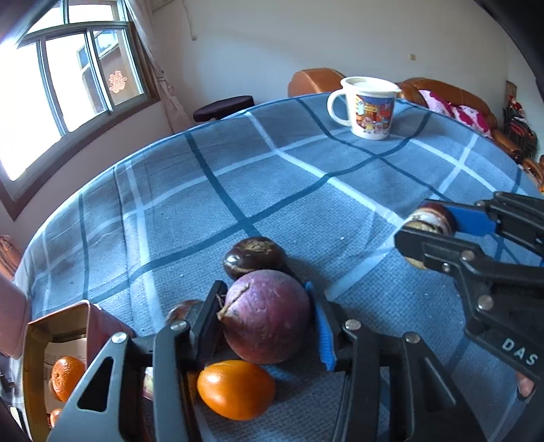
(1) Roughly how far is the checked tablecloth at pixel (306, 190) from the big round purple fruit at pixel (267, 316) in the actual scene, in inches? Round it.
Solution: Just about 6 in.
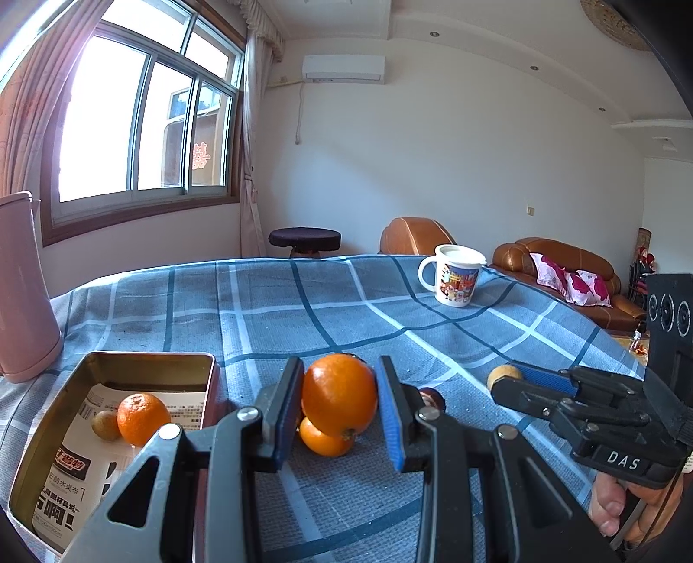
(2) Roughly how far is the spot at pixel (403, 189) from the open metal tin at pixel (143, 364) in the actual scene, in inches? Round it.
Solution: Just about 98 in.
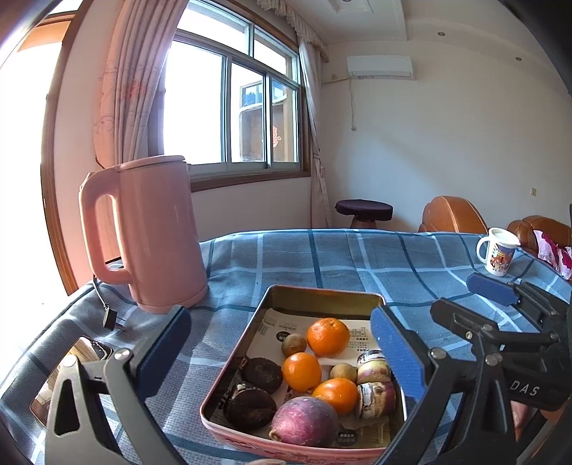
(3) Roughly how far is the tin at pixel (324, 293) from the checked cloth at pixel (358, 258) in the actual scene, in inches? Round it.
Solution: Just about 7 in.
